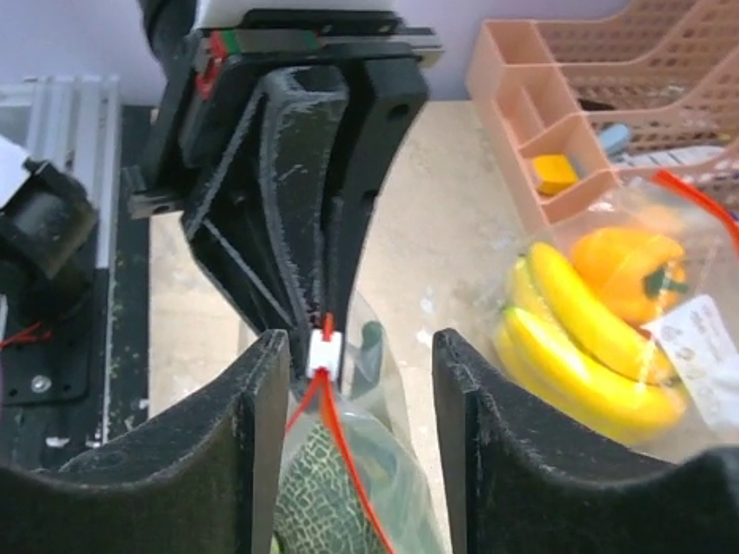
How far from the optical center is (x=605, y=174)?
2.001 ft

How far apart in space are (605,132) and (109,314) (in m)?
0.542

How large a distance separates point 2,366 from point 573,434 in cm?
53.6

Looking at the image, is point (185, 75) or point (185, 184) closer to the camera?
point (185, 75)

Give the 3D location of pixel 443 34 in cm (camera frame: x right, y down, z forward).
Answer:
(9.0, -29.4, 74.8)

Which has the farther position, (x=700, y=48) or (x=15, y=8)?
(x=700, y=48)

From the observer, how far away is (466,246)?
0.649 m

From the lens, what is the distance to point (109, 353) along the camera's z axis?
537 mm

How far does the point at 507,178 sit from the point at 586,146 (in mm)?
94

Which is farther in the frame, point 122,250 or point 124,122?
point 124,122

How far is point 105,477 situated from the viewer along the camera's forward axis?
65 mm

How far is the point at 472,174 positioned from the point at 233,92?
0.572m

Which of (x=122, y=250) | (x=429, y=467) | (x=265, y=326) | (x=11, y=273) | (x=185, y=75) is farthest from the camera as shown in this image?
(x=122, y=250)

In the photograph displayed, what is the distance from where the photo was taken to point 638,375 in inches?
18.38

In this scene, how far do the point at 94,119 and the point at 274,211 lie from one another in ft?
1.928

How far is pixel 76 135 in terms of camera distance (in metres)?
0.660

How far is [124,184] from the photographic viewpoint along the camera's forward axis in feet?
2.117

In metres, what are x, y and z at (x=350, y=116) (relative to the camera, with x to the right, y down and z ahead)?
(-0.005, -0.046, 0.178)

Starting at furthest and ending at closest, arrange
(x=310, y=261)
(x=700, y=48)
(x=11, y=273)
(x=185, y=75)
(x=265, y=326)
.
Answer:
(x=700, y=48) > (x=11, y=273) > (x=265, y=326) > (x=310, y=261) > (x=185, y=75)

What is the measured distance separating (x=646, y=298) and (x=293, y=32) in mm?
403

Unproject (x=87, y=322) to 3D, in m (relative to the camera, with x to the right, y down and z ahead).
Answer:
(-0.245, 0.039, 0.538)

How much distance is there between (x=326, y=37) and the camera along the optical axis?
17.2 cm

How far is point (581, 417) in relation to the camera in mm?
485
